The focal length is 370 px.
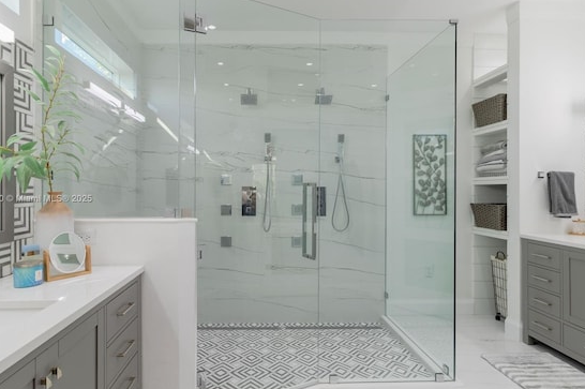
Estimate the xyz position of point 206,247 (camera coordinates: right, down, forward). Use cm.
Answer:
(-61, 37, 263)

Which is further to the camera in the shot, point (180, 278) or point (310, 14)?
point (310, 14)

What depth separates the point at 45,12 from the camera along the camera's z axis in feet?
6.60

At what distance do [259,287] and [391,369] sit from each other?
1.11 metres

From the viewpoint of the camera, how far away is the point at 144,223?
1955 mm

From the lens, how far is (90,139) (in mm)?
2066

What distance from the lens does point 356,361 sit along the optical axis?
2.56 metres

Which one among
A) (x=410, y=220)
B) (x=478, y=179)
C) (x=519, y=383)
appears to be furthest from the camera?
(x=478, y=179)

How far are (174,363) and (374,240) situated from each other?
180cm

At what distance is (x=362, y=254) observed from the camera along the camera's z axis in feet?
10.0

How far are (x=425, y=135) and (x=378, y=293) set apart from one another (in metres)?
1.33

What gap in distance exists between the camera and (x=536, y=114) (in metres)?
3.08

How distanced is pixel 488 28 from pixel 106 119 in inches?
137

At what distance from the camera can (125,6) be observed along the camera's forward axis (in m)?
2.14

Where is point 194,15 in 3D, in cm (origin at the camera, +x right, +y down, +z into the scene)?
(-56, -103, 215)

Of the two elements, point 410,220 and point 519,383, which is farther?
point 410,220

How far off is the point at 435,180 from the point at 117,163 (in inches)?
84.3

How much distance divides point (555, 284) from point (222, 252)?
2483 millimetres

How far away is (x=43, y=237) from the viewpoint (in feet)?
5.55

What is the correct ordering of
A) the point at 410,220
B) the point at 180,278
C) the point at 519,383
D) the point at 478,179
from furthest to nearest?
the point at 478,179 → the point at 410,220 → the point at 519,383 → the point at 180,278

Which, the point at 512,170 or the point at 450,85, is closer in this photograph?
the point at 450,85

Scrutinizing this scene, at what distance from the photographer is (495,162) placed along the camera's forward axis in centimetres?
337

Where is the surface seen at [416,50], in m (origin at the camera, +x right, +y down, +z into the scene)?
(0.93, -1.08, 2.80)
